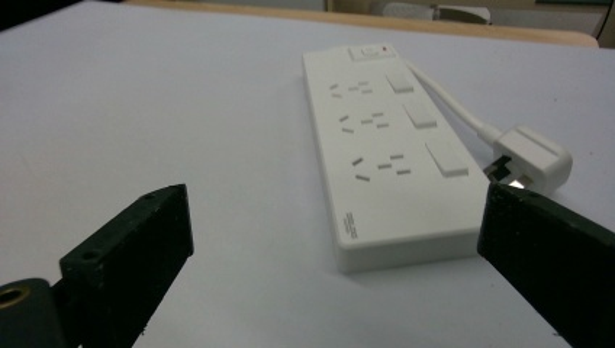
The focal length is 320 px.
The power strip width? Round it.

Around 8 cm.

